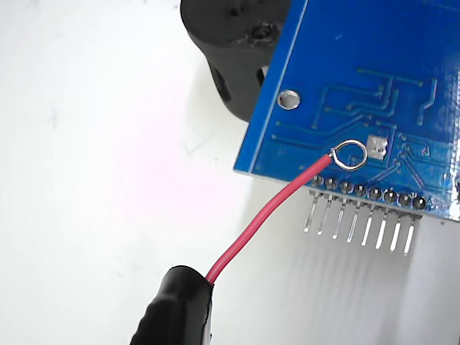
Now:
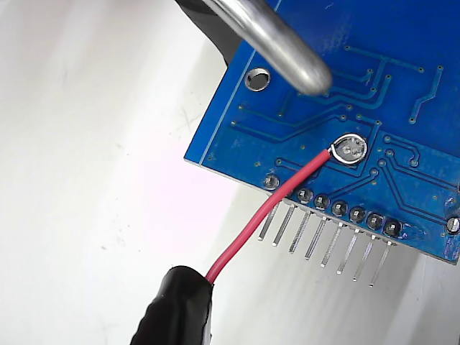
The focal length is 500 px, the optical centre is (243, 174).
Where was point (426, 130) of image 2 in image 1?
[431, 128]
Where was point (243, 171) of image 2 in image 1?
[290, 174]
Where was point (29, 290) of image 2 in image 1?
[43, 327]
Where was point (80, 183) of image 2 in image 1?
[86, 219]
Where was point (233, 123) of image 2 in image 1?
[273, 136]
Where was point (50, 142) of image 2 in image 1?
[48, 183]
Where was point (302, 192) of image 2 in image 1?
[345, 185]
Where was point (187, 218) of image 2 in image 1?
[202, 240]
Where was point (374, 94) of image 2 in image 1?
[387, 104]
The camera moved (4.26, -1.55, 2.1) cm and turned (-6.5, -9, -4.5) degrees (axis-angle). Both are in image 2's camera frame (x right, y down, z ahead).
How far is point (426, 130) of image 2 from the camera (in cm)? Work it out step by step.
In image 1: (431, 128)
Lens distortion: too large to triangulate
Depth ≈ 12.6 cm
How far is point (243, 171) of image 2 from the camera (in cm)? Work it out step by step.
In image 1: (290, 174)
Lens distortion: small
Corrected for the turn = (290, 174) rotated by (6.5, 9, 4.5) degrees = (374, 123)
Shift in x = 374 - 243 = 131 px
Pixels from centre = 374 - 243 = 131 px
Depth = (focal length · move right - pixels from centre · move ahead) / shift = (500 · 4.26 - 131 · 2.1) / 131 = (2130 - 275.1) / 131 = 1854.9 / 131 = 14.2 cm
